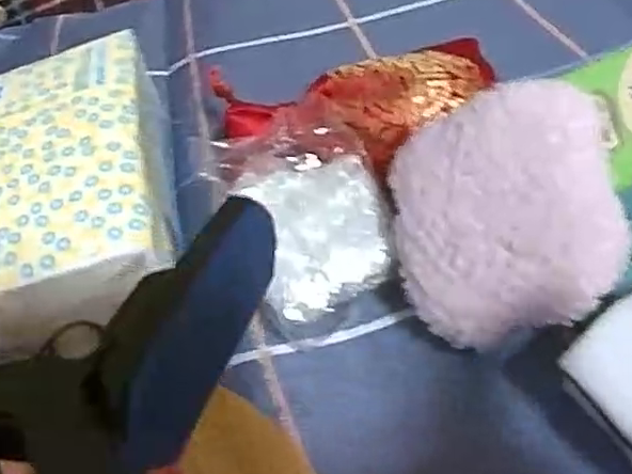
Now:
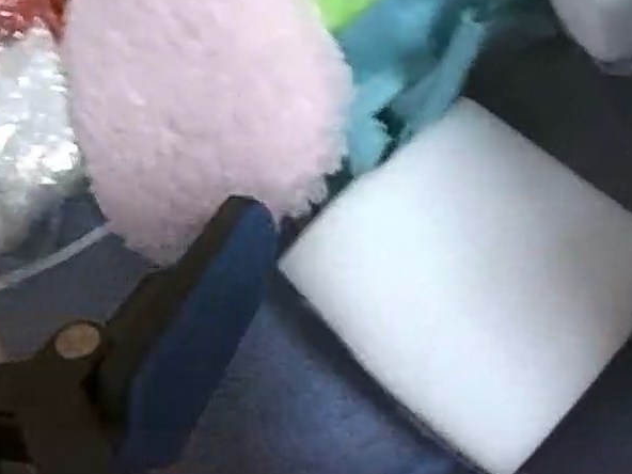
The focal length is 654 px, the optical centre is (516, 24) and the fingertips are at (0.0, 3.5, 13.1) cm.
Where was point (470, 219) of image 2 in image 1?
out of view
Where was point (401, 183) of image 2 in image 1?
out of view
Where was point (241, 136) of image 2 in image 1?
[564, 259]
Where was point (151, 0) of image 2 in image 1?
[502, 160]
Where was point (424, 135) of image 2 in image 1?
out of view
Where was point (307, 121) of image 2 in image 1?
[611, 254]
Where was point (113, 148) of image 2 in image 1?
[443, 257]
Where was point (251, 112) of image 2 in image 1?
[573, 244]
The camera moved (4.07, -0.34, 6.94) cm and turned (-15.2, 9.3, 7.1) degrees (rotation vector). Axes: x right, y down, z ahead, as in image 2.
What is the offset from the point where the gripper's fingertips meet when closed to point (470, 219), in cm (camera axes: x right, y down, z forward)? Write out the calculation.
In image 1: out of view, so can't triangulate
Depth ≈ 11.4 cm
Right of the camera = (x - centre x) × depth / focal length = (470 - 516) × 11.4 / 654 = -0.8 cm
Down from the camera = (y - centre y) × depth / focal length = (219 - 24) × 11.4 / 654 = 3.4 cm
From the fingertips = (right, down, depth) - fingertips = (-0.8, 3.4, 11.4) - (0.0, 3.5, 13.1) = (-0.8, -0.1, -1.7) cm
Between the fingers? yes
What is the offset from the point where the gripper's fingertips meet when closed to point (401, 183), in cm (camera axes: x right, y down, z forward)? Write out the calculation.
In image 1: out of view, so can't triangulate
Depth ≈ 11.9 cm
Right of the camera = (x - centre x) × depth / focal length = (401 - 516) × 11.9 / 654 = -2.1 cm
Down from the camera = (y - centre y) × depth / focal length = (183 - 24) × 11.9 / 654 = 2.9 cm
From the fingertips = (right, down, depth) - fingertips = (-2.1, 2.9, 11.9) - (0.0, 3.5, 13.1) = (-2.1, -0.6, -1.2) cm
Between the fingers? maybe
